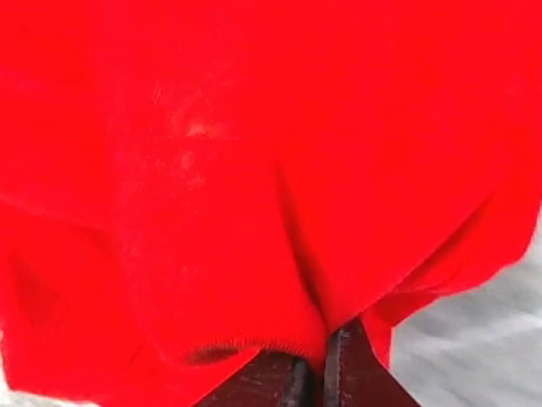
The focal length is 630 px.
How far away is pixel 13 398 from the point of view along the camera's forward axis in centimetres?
23.4

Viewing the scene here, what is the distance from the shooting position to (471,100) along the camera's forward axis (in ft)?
0.543

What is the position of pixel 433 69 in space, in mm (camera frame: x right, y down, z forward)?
(44, -36, 167)

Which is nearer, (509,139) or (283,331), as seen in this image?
(283,331)

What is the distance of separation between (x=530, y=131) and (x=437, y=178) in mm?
32

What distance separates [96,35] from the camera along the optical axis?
0.178 meters

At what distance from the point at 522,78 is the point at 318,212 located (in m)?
0.069

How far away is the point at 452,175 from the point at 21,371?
139 mm

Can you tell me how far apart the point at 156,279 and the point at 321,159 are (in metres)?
0.050

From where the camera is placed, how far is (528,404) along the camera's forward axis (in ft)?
0.672

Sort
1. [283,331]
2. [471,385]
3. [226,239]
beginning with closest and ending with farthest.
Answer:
[283,331] < [226,239] < [471,385]

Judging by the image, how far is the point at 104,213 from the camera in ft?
0.583

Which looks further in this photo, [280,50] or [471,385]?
[471,385]

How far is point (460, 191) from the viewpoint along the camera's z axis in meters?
0.160

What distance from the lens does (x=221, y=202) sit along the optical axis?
0.154 meters

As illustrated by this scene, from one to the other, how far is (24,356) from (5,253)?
3.1 cm

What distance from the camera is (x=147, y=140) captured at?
167mm

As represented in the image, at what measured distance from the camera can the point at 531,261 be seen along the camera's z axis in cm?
19.5

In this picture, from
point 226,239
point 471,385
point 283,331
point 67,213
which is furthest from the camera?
point 471,385

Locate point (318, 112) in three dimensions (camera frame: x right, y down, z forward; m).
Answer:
(0.013, -0.024, 0.164)

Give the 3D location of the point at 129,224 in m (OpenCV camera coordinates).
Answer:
(-0.035, 0.006, 0.164)

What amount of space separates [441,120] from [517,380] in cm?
10.0

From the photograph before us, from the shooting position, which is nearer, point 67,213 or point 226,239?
point 226,239
